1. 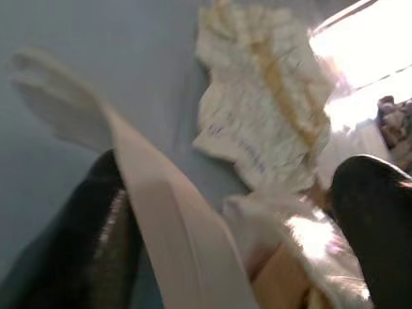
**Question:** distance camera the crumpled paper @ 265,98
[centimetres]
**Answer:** 22.8 centimeters

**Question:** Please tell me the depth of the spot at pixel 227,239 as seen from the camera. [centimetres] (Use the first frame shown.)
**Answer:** 10.6 centimeters

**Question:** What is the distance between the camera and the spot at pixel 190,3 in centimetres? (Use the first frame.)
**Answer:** 24.4 centimeters

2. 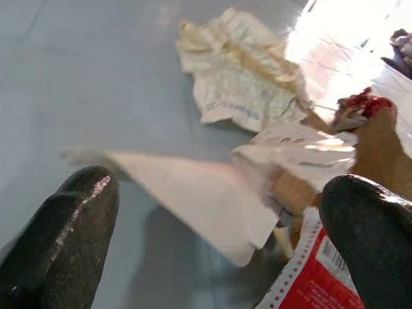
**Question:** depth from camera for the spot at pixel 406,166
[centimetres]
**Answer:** 22.1 centimeters

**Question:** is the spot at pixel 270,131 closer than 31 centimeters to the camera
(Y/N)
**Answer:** Y

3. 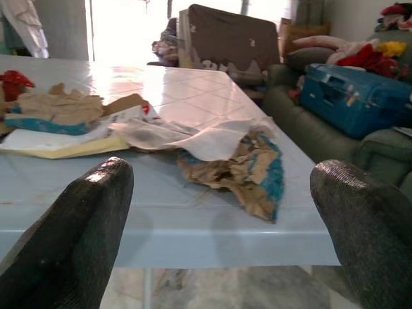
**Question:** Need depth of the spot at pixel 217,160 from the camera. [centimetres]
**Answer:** 25.3 centimeters

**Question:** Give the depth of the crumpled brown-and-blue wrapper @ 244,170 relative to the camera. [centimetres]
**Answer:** 26.6 centimeters

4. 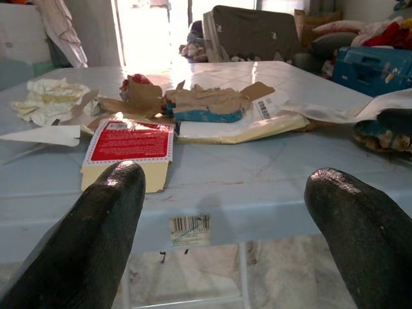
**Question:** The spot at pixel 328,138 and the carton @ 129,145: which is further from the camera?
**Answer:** the spot at pixel 328,138

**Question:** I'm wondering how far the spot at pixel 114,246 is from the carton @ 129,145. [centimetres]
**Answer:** 21.0 centimeters

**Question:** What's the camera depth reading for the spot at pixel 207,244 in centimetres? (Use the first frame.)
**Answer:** 9.4 centimeters

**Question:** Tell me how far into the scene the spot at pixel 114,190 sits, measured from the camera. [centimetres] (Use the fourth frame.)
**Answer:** 7.7 centimeters

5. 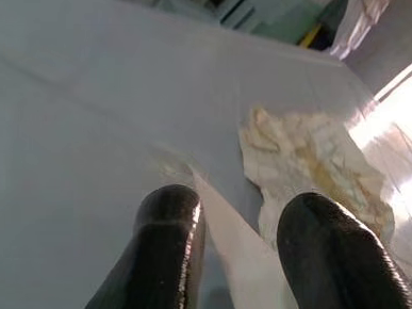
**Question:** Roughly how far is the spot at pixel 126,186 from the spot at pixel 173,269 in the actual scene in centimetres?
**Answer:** 13.3 centimeters

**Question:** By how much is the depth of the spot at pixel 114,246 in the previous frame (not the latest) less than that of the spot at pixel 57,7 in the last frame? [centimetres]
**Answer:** 18.9 centimeters

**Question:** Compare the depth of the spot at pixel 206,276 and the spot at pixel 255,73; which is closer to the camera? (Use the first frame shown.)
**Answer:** the spot at pixel 206,276

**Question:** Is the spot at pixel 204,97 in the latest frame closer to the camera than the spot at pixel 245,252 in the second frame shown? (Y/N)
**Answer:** N

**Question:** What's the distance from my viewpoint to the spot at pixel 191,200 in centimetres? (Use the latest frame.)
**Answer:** 9.7 centimeters

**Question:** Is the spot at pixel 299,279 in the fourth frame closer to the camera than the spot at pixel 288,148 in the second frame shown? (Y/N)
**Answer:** N

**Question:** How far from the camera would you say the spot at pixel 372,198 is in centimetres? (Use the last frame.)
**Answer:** 27.3 centimeters

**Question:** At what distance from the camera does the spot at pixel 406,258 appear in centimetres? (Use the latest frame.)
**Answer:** 35.9 centimeters

